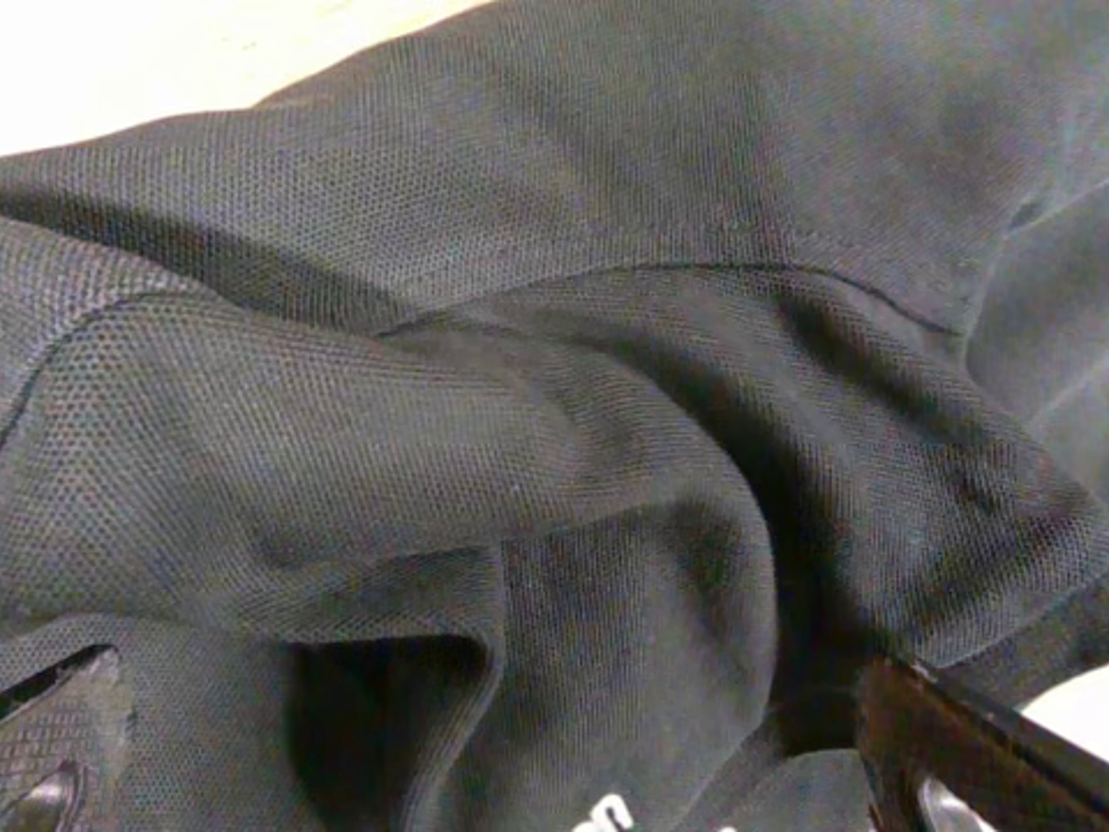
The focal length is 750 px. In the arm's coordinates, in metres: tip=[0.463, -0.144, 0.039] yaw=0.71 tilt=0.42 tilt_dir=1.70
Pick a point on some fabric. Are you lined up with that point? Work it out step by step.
Fabric: pixel (599, 370)
Going straight down, the gripper lands at: (465, 629)
Error right in the picture ~ 0.022 m
Error up in the picture ~ 0.038 m
Picture right, in the arm's axes = (cos(yaw), sin(yaw)) = (cos(0.71), sin(0.71)) = (0.758, 0.652)
Picture up, in the arm's axes = (-sin(yaw), cos(yaw)) = (-0.652, 0.758)
Move = error right * picture right + error up * picture up = 0.022 * (0.758, 0.652) + 0.038 * (-0.652, 0.758) = (-0.008, 0.043) m
Target = tip + move = (0.463, -0.144) + (-0.008, 0.043) = (0.455, -0.101) m
Distance to move = sqrt((-0.008)**2 + 0.043**2) = 0.044 m
Lined up (within 0.02 m)? 0.044 >= 0.02, so no
